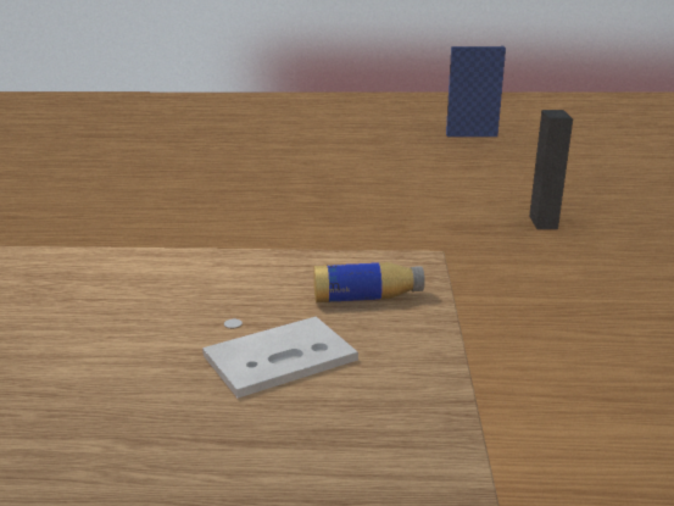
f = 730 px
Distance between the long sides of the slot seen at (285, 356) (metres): 0.020
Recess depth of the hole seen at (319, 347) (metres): 0.006
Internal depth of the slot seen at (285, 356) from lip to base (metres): 0.007
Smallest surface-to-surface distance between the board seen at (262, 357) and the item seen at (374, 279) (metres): 0.037
